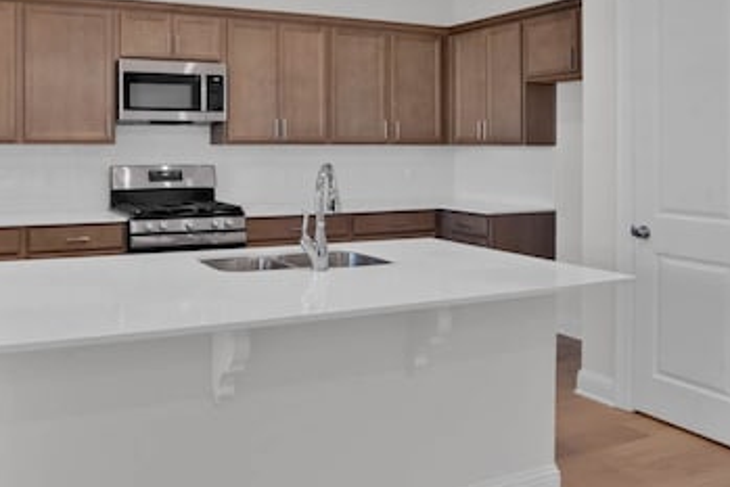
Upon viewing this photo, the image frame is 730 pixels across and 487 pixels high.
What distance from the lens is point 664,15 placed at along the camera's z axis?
3524 mm

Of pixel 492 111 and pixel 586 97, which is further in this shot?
pixel 492 111

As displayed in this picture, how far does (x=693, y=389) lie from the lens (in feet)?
11.8

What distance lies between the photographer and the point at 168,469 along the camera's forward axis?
2.18 m

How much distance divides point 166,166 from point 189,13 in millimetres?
1031

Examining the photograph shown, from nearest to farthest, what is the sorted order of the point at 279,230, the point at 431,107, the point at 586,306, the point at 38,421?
the point at 38,421 < the point at 586,306 < the point at 279,230 < the point at 431,107

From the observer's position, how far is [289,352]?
2352 millimetres

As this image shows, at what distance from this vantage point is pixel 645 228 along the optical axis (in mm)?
3709

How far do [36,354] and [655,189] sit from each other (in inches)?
110

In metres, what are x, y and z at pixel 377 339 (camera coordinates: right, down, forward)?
(0.03, 0.30, 2.52)

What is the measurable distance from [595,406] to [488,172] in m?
2.40

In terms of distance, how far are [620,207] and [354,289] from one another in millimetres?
1965

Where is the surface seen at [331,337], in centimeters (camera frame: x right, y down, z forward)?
(-11, 29, 243)

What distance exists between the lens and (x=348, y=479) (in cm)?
250

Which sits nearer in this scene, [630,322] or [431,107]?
[630,322]

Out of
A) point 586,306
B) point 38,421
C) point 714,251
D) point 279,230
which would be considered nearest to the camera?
point 38,421

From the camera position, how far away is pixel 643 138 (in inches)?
145

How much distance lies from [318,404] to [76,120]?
2855 mm

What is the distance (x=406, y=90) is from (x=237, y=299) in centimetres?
388

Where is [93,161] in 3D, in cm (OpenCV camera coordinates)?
(-178, -53, 476)

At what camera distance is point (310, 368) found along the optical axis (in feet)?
7.89

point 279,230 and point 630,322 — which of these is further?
point 279,230

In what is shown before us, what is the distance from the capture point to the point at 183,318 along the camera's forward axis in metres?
1.88
